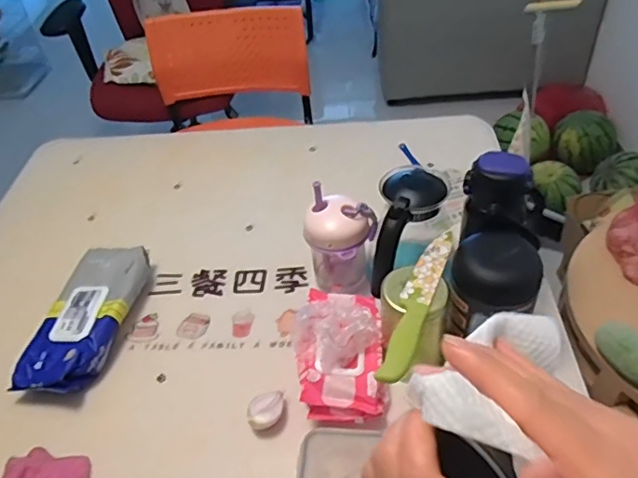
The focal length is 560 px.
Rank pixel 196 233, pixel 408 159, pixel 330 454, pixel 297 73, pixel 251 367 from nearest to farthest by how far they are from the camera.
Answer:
pixel 330 454 < pixel 251 367 < pixel 196 233 < pixel 408 159 < pixel 297 73

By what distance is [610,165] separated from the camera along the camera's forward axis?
1925 millimetres

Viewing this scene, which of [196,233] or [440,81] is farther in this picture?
[440,81]

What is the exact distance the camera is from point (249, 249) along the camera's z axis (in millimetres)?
959

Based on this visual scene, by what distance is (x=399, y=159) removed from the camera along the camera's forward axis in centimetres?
112.4

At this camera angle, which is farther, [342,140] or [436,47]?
[436,47]

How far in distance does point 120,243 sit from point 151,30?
828 millimetres

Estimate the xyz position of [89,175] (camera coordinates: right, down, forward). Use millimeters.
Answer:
(-484, -135, 1177)

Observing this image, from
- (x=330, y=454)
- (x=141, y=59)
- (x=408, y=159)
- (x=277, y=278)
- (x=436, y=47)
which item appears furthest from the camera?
(x=436, y=47)

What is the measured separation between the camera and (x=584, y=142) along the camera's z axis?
2.056 meters

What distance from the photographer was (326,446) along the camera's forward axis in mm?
636

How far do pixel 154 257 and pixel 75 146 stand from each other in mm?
467

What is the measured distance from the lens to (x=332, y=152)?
114.4 cm

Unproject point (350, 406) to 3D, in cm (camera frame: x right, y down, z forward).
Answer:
(3.9, 20.8, 68.8)

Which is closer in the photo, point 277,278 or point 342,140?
point 277,278

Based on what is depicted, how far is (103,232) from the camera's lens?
106.2 centimetres

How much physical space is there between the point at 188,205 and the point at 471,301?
2.039 ft

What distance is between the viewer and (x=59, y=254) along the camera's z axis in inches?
40.18

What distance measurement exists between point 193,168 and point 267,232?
0.280m

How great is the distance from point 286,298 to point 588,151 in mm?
1641

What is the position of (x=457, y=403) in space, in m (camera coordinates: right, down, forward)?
(0.052, 0.062, 0.208)

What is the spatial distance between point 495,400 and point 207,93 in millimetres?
1629

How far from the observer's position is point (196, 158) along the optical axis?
1174mm
